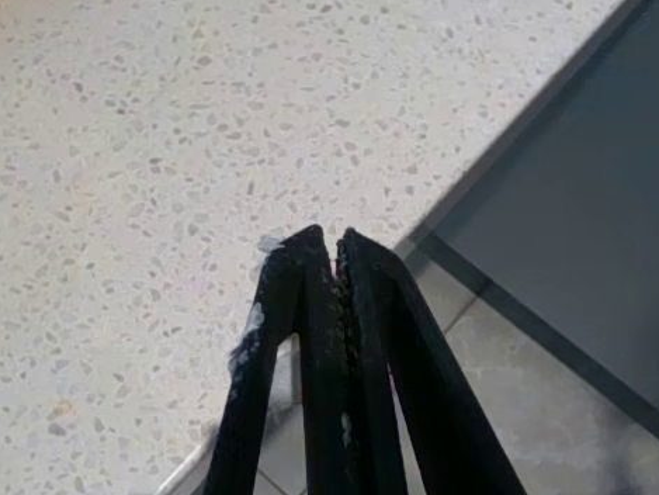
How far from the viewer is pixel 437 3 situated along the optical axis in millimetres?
339

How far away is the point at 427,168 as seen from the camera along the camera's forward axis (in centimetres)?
31.1

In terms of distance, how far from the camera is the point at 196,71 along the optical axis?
31.6 centimetres

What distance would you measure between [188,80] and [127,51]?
0.025 metres

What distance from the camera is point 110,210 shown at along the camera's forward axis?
0.957ft

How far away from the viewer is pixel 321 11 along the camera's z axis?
332 mm

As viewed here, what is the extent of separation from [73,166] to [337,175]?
0.087m

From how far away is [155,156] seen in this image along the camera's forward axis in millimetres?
301

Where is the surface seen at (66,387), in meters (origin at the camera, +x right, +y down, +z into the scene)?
(-0.080, 0.042, 0.268)

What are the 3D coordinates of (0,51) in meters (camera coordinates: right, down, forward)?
(-0.114, -0.068, 0.310)

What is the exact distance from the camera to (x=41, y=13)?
0.318 metres

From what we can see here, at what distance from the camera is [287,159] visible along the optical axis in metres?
0.306

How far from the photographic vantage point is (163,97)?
12.23 inches

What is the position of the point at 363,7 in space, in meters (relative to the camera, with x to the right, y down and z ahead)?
(0.011, -0.085, 0.335)

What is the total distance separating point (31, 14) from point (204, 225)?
10.2 cm
